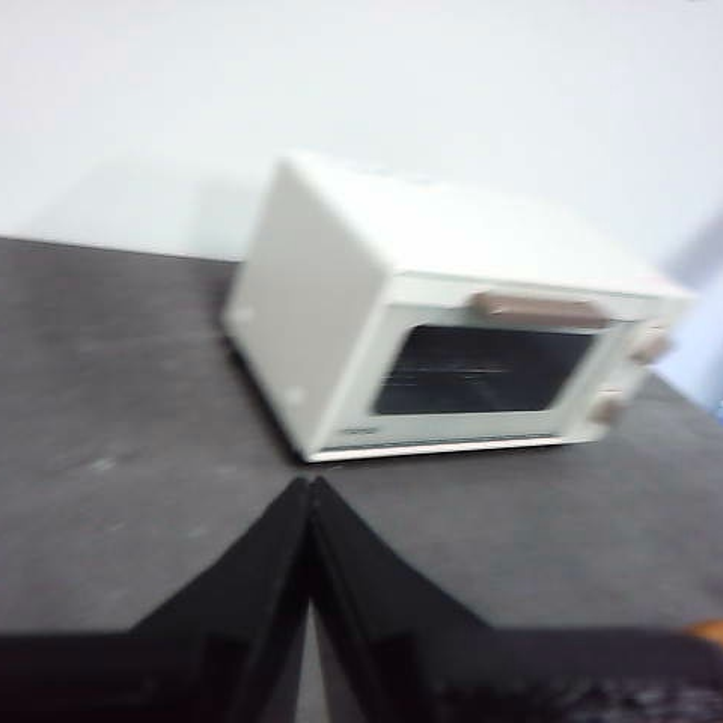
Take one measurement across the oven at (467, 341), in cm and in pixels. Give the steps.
Actual span ~ 39.3 cm
Edge pixels: (230, 291), (643, 378)
Apparent span = sqrt((643 - 230)**2 + (378 - 291)**2) = 422 px
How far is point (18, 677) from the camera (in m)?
0.053
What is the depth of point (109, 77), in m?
0.667
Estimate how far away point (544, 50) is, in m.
0.827
